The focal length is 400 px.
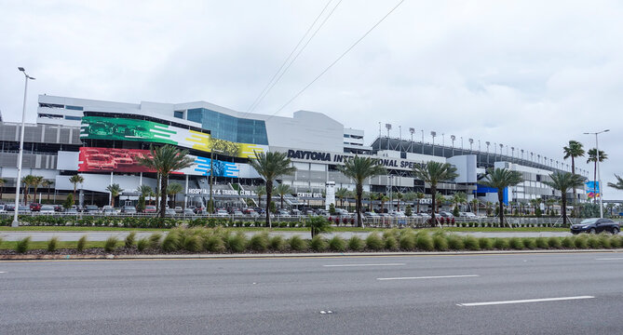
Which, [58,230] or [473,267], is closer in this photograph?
[473,267]

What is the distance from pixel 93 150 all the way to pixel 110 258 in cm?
7295

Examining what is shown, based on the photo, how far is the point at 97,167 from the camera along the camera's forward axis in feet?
256

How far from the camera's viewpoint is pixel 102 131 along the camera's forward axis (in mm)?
78312

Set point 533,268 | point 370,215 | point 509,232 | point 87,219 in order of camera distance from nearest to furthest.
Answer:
point 533,268
point 87,219
point 509,232
point 370,215

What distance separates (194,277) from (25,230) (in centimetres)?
2347

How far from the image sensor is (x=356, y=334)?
5867 millimetres

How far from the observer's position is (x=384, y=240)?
19516 mm

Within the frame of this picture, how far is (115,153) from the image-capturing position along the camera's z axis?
78.5m

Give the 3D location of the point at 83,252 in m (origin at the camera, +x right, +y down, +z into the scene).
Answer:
(-8.67, 3.24, 15.21)

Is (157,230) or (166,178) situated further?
(166,178)

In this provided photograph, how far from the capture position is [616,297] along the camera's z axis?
892cm

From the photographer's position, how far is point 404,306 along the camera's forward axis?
7664 millimetres

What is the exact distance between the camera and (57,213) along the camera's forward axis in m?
43.1

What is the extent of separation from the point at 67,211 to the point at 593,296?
53.2 meters

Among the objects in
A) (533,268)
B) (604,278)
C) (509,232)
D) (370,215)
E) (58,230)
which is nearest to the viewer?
(604,278)

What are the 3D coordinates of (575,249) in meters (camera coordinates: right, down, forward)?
(14.78, 4.62, 22.45)

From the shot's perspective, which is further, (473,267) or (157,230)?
(157,230)

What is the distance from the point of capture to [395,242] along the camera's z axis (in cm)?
1945

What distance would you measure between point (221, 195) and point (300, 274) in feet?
217

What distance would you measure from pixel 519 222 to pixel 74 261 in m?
55.9

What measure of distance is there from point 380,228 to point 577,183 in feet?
126

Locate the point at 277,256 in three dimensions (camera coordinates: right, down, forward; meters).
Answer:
(-1.40, 3.62, 16.30)
